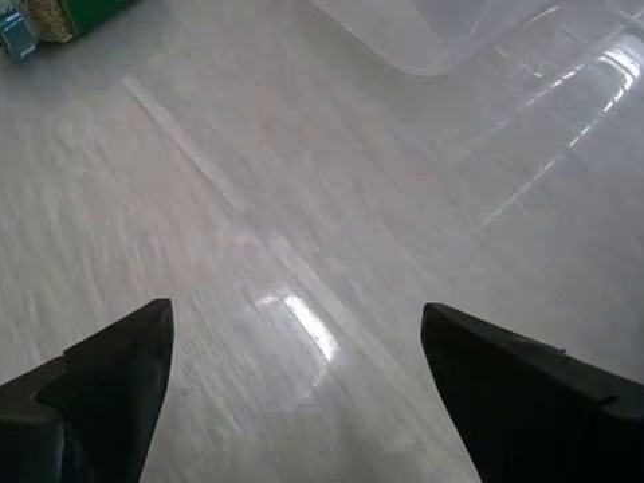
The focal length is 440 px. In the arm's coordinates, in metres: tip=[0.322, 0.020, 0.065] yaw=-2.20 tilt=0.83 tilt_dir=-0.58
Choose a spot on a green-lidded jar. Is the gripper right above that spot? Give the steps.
Green-lidded jar: at (20, 22)
Spot straight below the gripper: (293, 370)
Error right in the picture ≈ -0.133 m
Error up in the picture ≈ 0.166 m
Picture right, in the arm's axes = (cos(yaw), sin(yaw)) = (cos(-2.20), sin(-2.20)) = (-0.589, -0.808)
Picture up, in the arm's axes = (-sin(yaw), cos(yaw)) = (0.808, -0.589)
Move = error right * picture right + error up * picture up = -0.133 * (-0.589, -0.808) + 0.166 * (0.808, -0.589) = (0.212, 0.010) m
New position = tip + move = (0.322, 0.020) + (0.212, 0.010) = (0.534, 0.030) m
Length of the move = sqrt(0.212^2 + 0.010^2) = 0.212 m
Lined up (within 0.02 m)? 0.212 >= 0.02, so no
